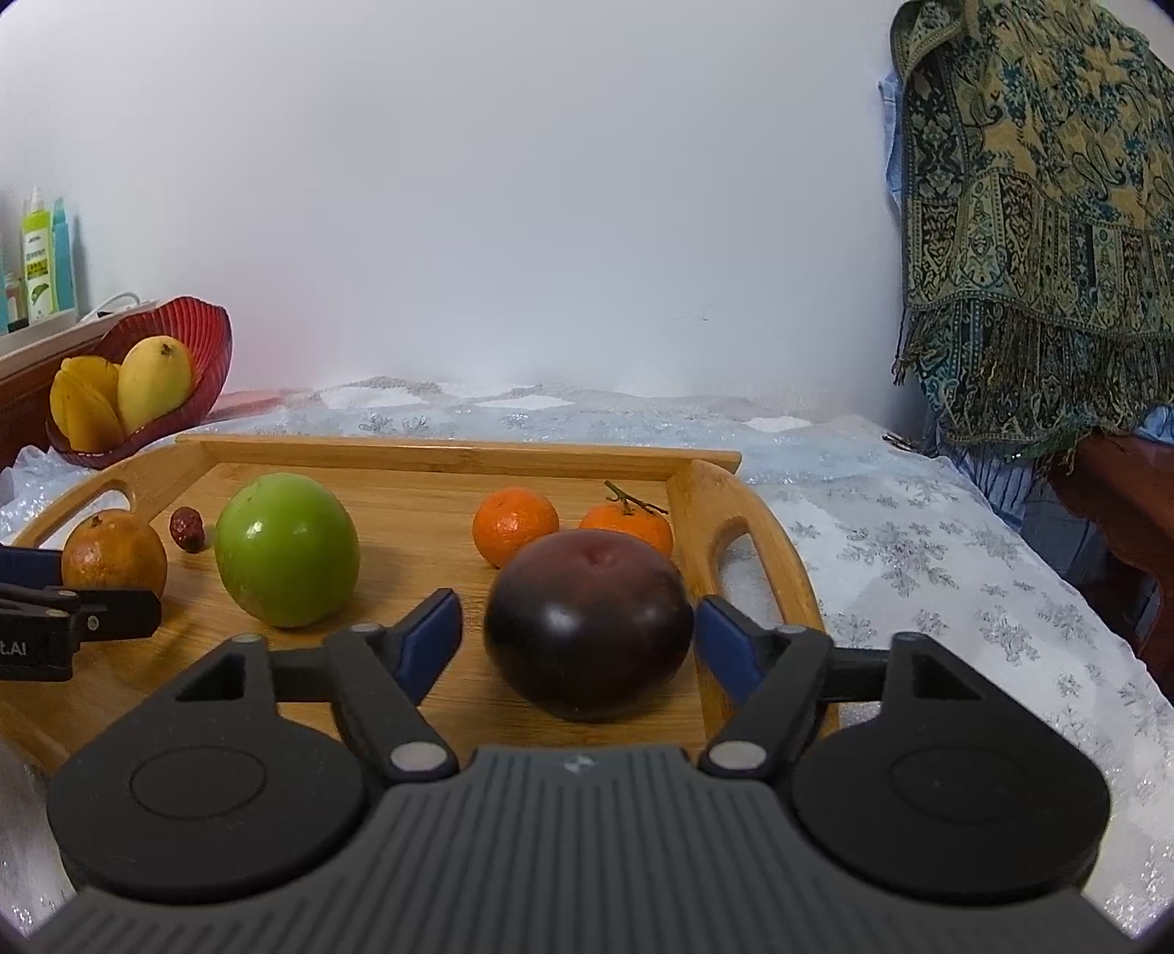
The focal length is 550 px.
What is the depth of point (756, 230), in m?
0.519
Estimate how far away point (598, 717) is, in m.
0.148
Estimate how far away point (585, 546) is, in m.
0.144
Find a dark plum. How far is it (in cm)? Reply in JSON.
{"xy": [588, 624], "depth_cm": 13.6}
